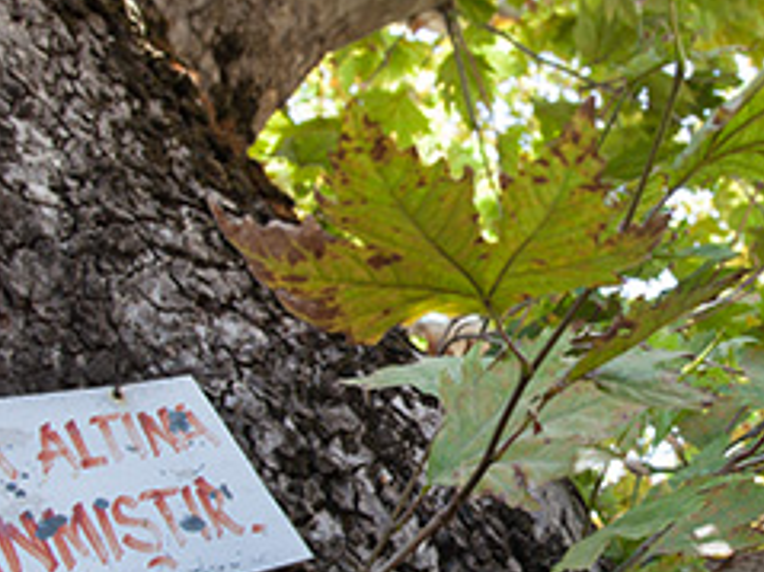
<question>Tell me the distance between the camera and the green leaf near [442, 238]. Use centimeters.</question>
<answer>59.6</answer>
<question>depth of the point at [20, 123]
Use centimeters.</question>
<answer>108.1</answer>
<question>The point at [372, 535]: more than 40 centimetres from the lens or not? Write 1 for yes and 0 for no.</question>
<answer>1</answer>
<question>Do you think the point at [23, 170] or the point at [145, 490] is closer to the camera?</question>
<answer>point at [145, 490]</answer>
